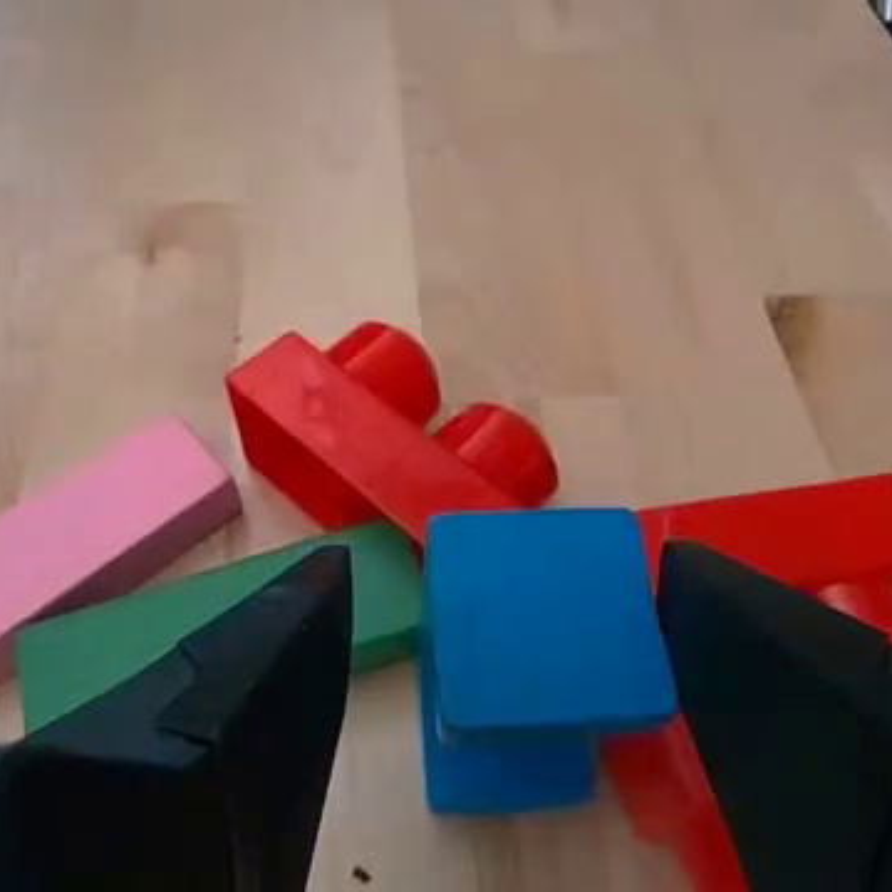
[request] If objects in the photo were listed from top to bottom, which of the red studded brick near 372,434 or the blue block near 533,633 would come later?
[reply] the blue block
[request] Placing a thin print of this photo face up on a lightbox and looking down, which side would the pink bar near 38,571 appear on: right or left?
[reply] left
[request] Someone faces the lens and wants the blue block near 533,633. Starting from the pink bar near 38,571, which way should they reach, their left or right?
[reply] left
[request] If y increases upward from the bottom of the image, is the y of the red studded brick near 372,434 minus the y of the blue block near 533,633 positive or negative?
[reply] positive
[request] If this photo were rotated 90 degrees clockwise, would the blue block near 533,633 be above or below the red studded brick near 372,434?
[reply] below
